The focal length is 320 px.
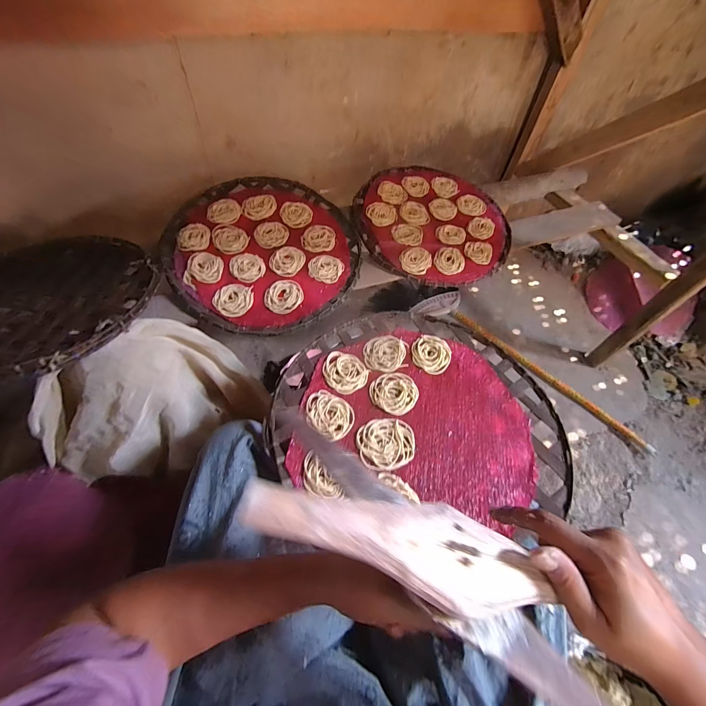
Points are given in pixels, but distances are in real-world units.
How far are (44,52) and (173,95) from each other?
0.701 ft

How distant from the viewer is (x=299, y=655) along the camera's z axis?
37.4 cm

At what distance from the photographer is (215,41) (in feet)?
2.17

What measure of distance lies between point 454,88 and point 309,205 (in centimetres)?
54.1

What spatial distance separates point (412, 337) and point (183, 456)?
443mm

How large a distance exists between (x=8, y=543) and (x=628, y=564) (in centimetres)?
71.2

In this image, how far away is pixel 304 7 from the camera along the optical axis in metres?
0.62

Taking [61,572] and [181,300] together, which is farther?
[181,300]

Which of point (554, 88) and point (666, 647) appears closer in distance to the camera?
point (666, 647)

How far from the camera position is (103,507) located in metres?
0.51

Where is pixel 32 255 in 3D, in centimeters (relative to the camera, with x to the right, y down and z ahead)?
(-59.0, -18.0, 59.3)

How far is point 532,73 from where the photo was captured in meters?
0.91

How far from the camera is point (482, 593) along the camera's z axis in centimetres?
20.3

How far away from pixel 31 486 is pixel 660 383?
155.7 cm

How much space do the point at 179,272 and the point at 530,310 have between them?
1.12 m

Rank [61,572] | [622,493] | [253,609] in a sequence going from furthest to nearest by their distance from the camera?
[622,493]
[61,572]
[253,609]

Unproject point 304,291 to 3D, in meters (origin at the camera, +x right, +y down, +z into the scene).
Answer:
(-0.098, -0.123, 0.647)

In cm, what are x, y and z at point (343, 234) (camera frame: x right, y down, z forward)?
(-2.2, -27.0, 73.2)

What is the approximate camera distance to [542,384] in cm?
97.1

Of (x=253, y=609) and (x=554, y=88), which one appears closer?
(x=253, y=609)

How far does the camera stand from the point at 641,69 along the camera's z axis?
99.2cm

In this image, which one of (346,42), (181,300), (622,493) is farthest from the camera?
(622,493)

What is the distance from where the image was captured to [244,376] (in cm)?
62.2
